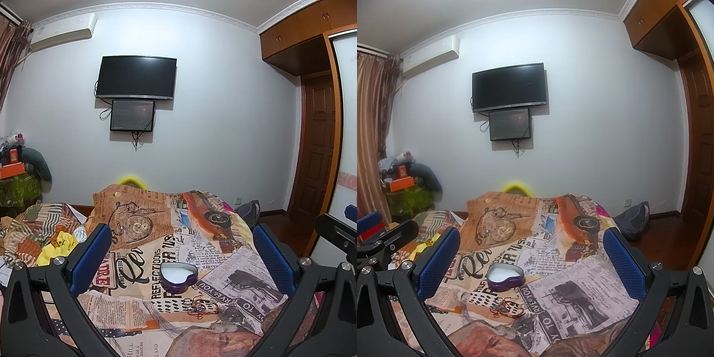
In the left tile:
1. From where this photo was taken, how far away is the TV located at [136, 78]?
Close to 1.32 meters.
2. Report the depth value at the wooden door located at [316, 153].
That's 1.53 meters.
3. Looking at this photo, what's the depth of the newspaper-print bedspread located at [138, 263]?
The camera is 0.45 meters from the newspaper-print bedspread located at [138, 263].
4. Please report how much more distance separates the camera from the point at [41, 153] than from the point at [115, 214].
That's about 0.60 meters.
5. What's the z-distance of the purple heart-shaped tin located at [178, 277] from the camera?
0.37 meters, roughly.
6. Estimate the distance from the camera to the point at [165, 69].
About 1.34 meters from the camera.
7. Can you tell how far the point at [177, 81] is from the camera?
1.46 meters or so.
8. Next: depth of the point at [297, 232] minus depth of the point at [146, 264].
by 1.21 meters
